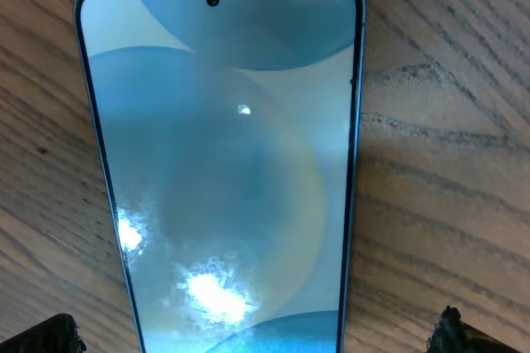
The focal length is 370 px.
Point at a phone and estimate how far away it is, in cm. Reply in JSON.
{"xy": [223, 82], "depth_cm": 10.0}
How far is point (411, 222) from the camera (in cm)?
12.2
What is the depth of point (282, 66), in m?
0.098
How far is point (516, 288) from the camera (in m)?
0.129
